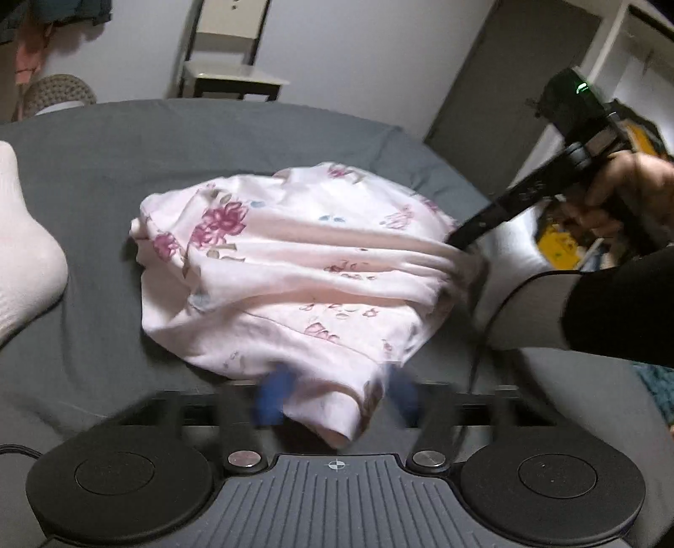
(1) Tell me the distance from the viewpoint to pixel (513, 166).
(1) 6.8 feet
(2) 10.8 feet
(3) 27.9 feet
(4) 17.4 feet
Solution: 1
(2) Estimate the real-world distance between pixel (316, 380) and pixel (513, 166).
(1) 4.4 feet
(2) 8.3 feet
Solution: 2
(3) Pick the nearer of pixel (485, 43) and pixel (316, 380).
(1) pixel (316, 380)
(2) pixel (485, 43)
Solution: 1
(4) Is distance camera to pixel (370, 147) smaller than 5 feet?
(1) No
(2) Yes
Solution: 2
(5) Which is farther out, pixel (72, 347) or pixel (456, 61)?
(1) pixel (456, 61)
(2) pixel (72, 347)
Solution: 1
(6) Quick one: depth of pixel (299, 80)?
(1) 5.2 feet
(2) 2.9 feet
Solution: 1
